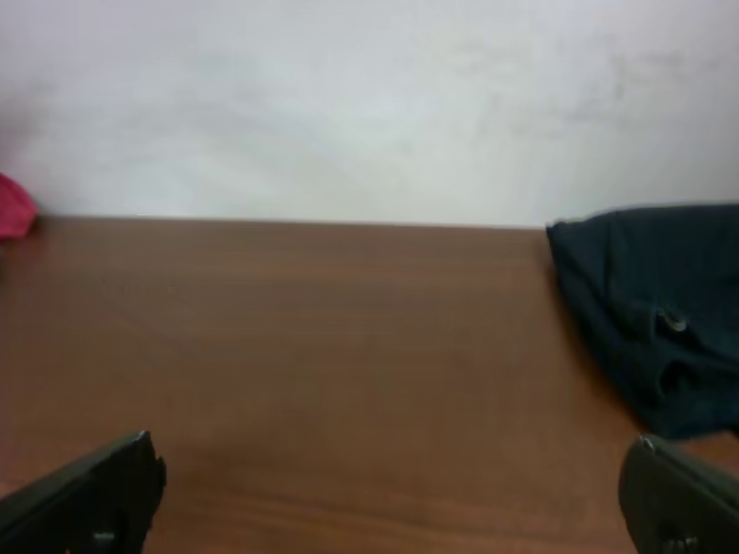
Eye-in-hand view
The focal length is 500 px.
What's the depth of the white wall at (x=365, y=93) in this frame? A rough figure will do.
Close to 56 centimeters.
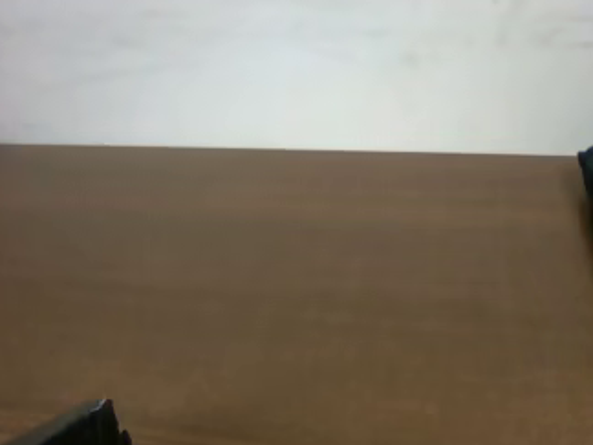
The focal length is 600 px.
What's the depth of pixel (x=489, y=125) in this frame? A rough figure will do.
Close to 58 centimeters.
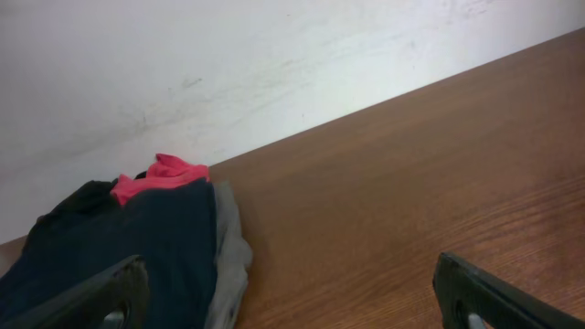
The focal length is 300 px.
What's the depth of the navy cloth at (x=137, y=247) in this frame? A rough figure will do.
Close to 35 centimeters.
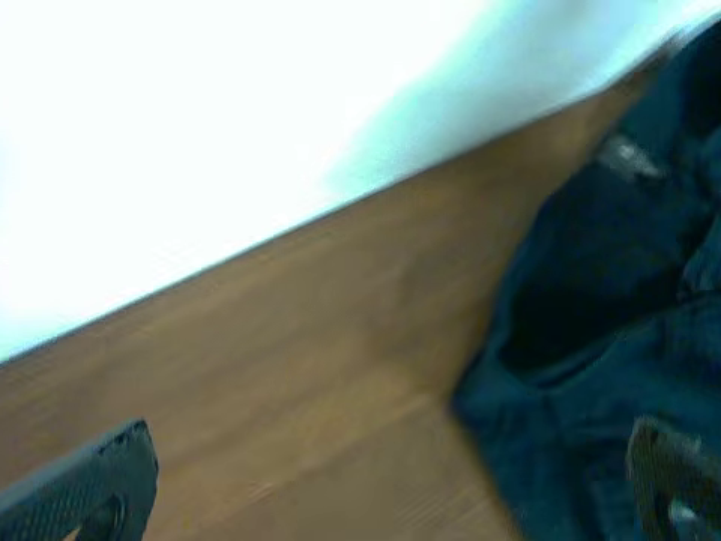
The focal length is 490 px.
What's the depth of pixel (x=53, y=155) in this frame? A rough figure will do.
Close to 22 centimeters.
